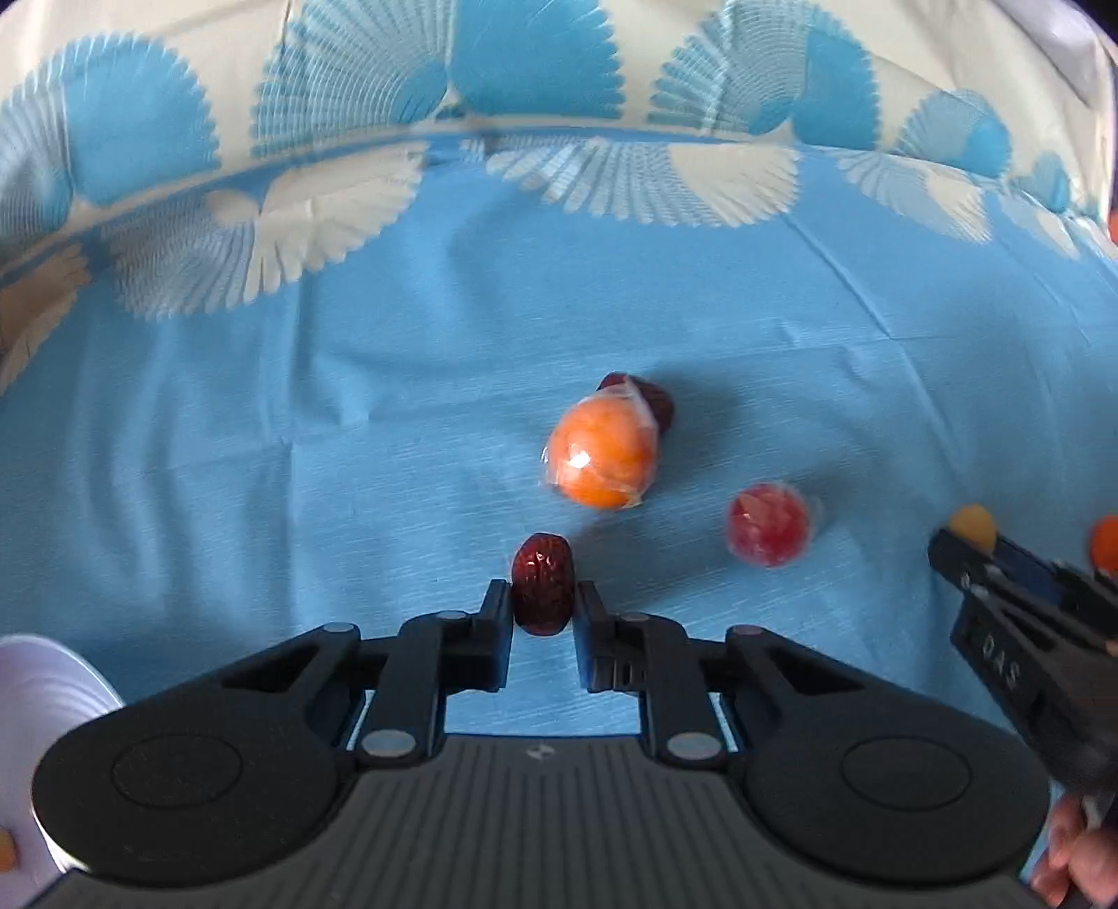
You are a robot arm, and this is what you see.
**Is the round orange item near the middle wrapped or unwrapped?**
Wrapped in clear plastic

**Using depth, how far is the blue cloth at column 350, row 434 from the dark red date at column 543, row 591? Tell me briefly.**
11.4 cm or so.

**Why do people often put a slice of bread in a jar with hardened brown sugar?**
The sugar absorbs moisture from the bread and becomes soft again.

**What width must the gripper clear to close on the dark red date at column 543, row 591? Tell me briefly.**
The dark red date at column 543, row 591: about 1.8 cm.

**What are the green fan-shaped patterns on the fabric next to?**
The fan-shaped patterns aren't green; they are blue and white, along the border where the blue and cream areas meet.

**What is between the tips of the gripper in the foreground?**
A wrinkled dark red date

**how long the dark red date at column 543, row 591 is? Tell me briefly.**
around 3.0 cm

